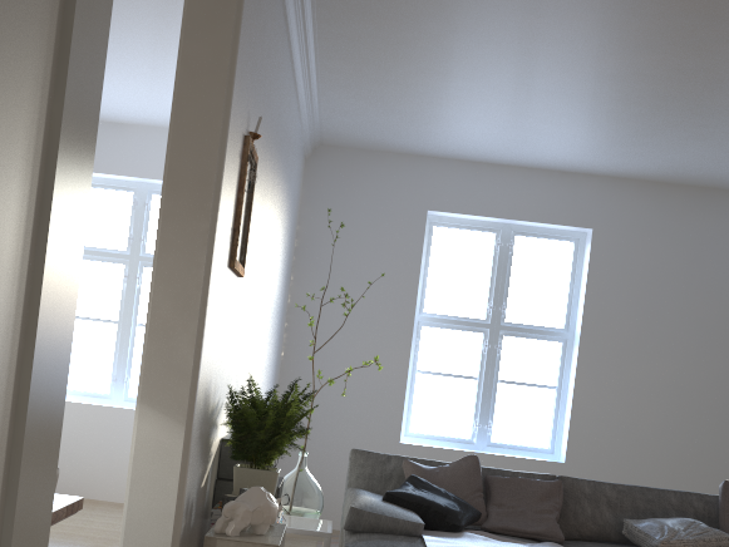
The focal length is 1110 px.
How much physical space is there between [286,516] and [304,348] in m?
2.91

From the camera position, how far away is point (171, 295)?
3284 millimetres

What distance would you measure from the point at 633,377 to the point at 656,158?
63.7 inches

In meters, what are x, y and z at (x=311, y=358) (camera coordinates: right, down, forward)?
(-0.27, 0.44, 5.75)

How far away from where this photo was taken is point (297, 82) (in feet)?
20.3

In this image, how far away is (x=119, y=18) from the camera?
5713mm

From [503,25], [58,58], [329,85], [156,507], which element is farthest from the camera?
[329,85]

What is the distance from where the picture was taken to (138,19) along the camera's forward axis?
5700 millimetres

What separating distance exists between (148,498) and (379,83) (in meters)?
3.72

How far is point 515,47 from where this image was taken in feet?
18.1

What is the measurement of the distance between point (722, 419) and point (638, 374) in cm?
68

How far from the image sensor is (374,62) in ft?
19.8

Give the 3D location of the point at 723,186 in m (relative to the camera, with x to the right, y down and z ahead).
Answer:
(2.54, -0.61, 8.19)

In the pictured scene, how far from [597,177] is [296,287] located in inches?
91.6

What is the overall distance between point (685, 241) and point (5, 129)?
7811 millimetres

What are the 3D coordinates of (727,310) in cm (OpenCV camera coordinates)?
(261, 28, 823)

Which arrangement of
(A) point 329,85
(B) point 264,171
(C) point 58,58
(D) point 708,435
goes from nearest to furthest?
(C) point 58,58
(B) point 264,171
(A) point 329,85
(D) point 708,435

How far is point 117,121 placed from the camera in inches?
323

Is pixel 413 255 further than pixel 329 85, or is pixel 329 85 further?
pixel 413 255

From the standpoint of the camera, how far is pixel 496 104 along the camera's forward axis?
662 centimetres

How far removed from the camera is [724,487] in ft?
18.9

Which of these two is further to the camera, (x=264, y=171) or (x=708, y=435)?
(x=708, y=435)

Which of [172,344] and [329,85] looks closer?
[172,344]
